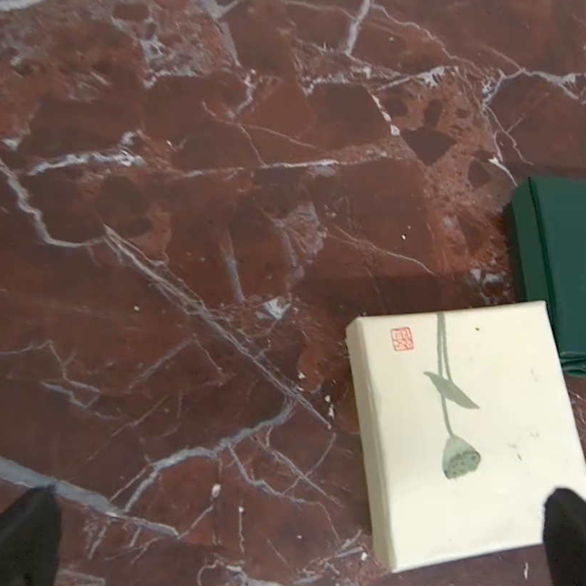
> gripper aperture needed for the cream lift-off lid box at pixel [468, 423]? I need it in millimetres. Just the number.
89
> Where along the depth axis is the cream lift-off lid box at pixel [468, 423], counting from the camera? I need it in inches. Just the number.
7.7
